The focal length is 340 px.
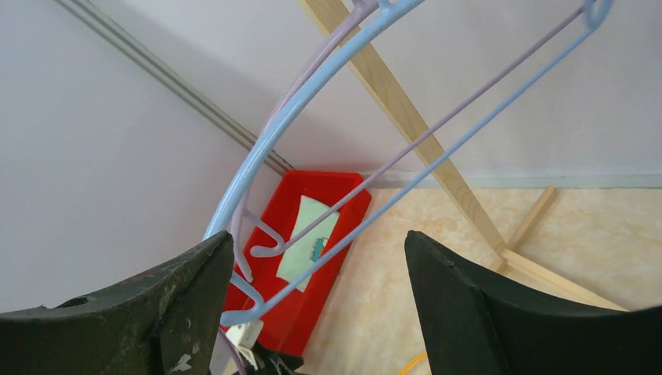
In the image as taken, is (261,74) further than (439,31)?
Yes

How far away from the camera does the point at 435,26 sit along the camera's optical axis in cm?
42.8

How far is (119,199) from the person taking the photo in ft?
2.32

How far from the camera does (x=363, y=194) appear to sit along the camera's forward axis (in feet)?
2.54

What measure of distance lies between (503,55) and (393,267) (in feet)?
1.37

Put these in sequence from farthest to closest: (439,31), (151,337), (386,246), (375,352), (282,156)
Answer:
1. (282,156)
2. (386,246)
3. (375,352)
4. (439,31)
5. (151,337)

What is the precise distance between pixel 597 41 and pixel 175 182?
0.79 meters

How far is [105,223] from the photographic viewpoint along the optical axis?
69.1 cm

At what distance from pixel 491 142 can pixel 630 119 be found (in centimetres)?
18.2

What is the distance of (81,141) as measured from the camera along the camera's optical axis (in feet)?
2.16

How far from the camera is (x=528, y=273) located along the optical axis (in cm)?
49.8

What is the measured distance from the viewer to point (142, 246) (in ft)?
2.42

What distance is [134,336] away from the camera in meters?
0.07

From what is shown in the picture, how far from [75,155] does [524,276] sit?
0.83 metres

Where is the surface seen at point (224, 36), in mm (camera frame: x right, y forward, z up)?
(-188, 589, 269)

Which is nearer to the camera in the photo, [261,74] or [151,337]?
[151,337]

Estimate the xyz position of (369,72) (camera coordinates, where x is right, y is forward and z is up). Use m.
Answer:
(0.032, 0.283, 0.099)

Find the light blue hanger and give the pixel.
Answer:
(351, 237)
